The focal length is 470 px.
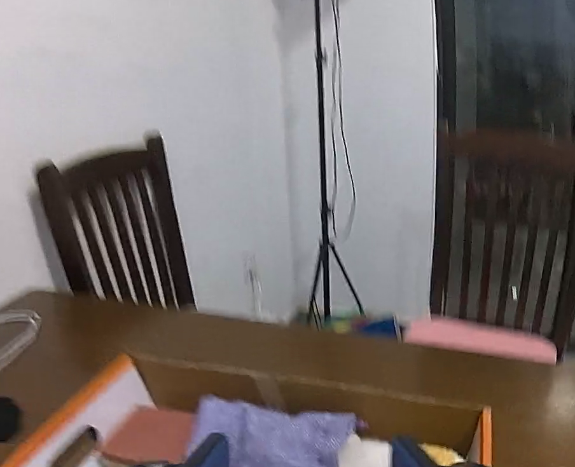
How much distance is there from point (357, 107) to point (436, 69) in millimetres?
341

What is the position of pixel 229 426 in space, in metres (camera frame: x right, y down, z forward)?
(-0.047, 0.151, 0.351)

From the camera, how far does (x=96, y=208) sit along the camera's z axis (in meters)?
0.94

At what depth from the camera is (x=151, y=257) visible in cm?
112.1

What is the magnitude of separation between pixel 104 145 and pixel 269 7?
3.366 ft

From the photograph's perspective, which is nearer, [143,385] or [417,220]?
[143,385]

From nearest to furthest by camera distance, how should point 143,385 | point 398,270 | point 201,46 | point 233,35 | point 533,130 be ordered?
point 143,385 → point 201,46 → point 233,35 → point 533,130 → point 398,270

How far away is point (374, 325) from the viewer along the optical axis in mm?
1597

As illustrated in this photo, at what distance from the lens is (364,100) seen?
1.77 m

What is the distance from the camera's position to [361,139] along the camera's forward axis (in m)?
1.82

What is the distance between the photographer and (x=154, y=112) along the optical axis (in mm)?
1192

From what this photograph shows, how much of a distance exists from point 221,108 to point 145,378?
1.20 meters

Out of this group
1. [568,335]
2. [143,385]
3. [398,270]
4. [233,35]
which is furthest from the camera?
[398,270]

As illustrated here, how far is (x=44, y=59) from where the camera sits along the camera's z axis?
32.95 inches

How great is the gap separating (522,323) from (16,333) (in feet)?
3.73

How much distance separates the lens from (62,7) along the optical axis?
0.85 metres

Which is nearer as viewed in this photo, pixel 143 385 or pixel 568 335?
pixel 143 385

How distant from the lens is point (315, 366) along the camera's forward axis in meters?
0.51

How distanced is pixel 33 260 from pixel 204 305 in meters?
0.69

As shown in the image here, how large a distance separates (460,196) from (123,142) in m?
0.85

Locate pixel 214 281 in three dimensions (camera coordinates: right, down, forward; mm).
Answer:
(-239, 151, 1523)

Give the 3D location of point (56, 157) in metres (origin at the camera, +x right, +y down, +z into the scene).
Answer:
(-0.478, -0.177, 0.901)

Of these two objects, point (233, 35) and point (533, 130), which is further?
point (533, 130)
